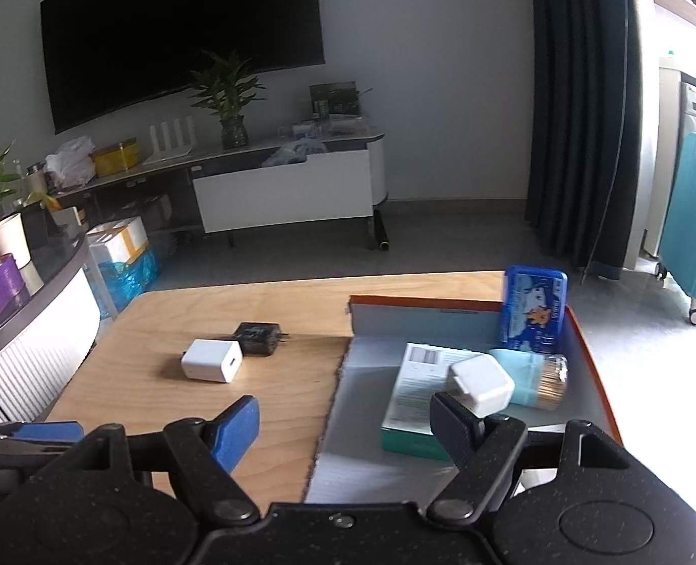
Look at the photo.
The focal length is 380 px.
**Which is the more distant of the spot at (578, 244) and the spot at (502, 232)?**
The spot at (502, 232) is more distant.

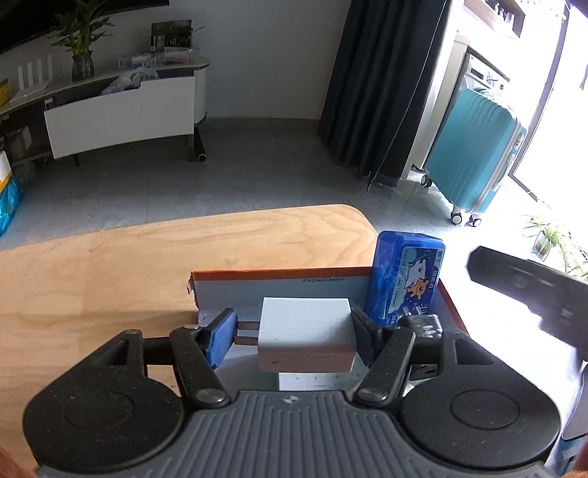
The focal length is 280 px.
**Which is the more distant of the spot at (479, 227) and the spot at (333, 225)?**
The spot at (479, 227) is more distant.

